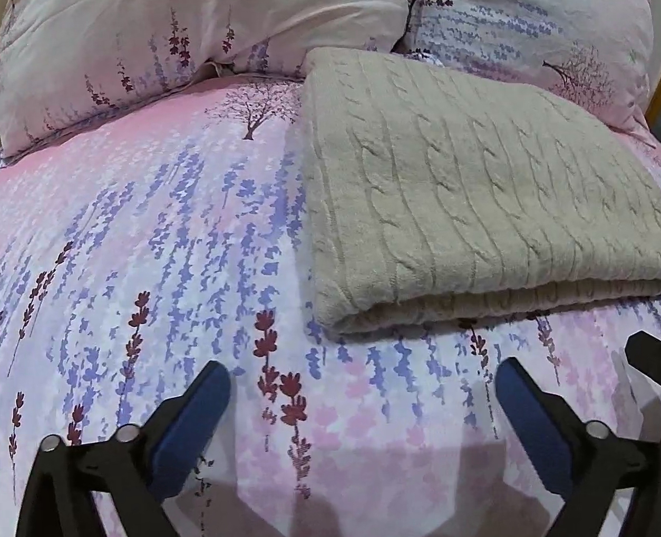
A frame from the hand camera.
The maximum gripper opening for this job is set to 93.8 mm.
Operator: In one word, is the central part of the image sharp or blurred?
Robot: Sharp
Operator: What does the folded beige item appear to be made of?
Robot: Cable-knit fabric
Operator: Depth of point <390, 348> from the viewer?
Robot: roughly 12.2 cm
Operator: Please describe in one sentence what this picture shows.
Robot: A robotic gripper with blue-padded fingers is positioned above a bed with floral bedding and pillows, on which a folded beige cable-knit textile rests.
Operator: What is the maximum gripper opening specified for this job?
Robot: The maximum gripper opening is specified as 93.8 mm.
